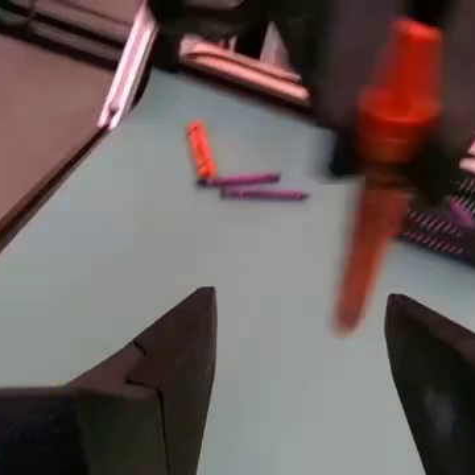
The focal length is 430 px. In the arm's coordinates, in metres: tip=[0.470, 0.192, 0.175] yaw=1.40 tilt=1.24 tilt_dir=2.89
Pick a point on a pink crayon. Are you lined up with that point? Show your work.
Pink crayon: at (231, 193)
Spot straight below the gripper: (309, 312)
Gap right in the picture ≈ -0.011 m
Gap up in the picture ≈ 0.269 m
Picture right, in the arm's axes = (cos(yaw), sin(yaw)) = (cos(1.40), sin(1.40)) = (0.170, 0.985)
Picture up, in the arm's axes = (-sin(yaw), cos(yaw)) = (-0.985, 0.170)
Move = gap right × picture right + gap up × picture up = -0.011 × (0.170, 0.985) + 0.269 × (-0.985, 0.170) = (-0.267, 0.035) m
Target = tip + move = (0.470, 0.192) + (-0.267, 0.035) = (0.203, 0.227) m
Distance to move = √((-0.267)² + 0.035²) = 0.269 m
Lined up (within 0.02 m)? 0.269 ≥ 0.02, so no
